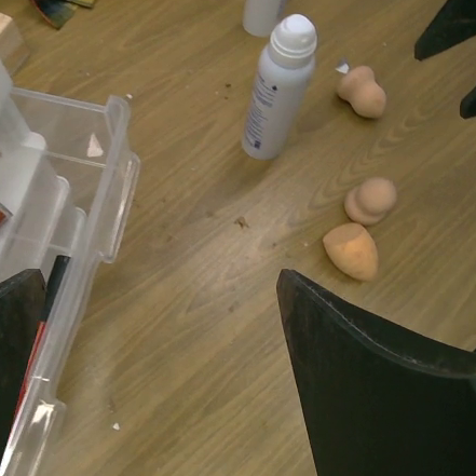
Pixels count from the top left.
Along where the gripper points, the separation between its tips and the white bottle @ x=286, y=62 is 0.212 metres.
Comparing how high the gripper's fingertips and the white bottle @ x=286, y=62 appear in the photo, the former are lower.
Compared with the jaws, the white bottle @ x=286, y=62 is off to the right.
